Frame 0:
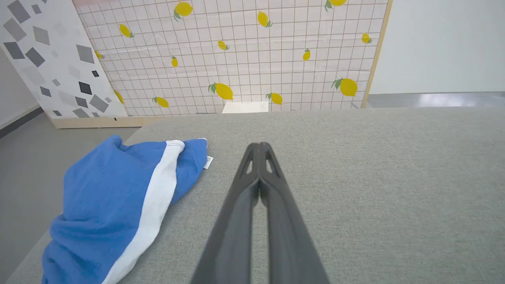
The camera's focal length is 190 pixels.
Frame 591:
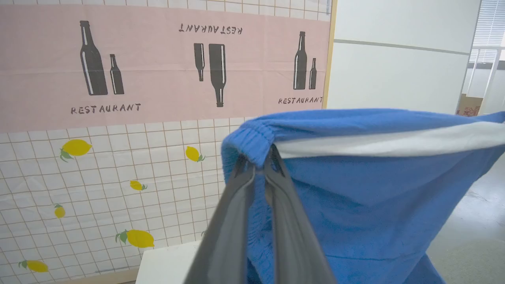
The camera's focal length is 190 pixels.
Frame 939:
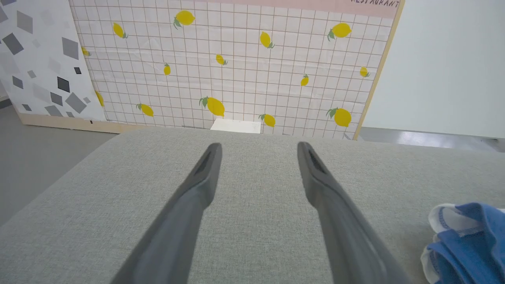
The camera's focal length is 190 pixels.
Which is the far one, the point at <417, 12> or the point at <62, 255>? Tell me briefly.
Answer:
the point at <417, 12>
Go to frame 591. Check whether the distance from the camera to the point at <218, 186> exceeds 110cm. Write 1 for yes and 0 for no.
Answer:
0
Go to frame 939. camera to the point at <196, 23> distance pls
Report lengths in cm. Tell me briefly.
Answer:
Somewhere near 72.3cm.
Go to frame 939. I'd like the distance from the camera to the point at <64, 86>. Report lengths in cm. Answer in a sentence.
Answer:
It's roughly 88.3cm from the lens.
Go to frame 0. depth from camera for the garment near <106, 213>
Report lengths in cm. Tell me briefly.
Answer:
About 20.4cm from the camera.
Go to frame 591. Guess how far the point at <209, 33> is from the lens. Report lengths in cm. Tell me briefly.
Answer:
About 53.4cm.
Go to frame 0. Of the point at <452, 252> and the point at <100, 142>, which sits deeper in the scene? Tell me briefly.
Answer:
Probably the point at <100, 142>.
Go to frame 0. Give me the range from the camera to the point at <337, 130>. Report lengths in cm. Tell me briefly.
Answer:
36.1cm or so.
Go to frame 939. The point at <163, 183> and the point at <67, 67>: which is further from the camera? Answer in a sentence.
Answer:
The more distant is the point at <67, 67>.
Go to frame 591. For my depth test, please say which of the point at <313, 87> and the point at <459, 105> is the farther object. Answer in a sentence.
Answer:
I'd go with the point at <459, 105>.
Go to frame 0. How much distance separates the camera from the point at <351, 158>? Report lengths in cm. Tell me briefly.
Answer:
29.6cm from the camera.
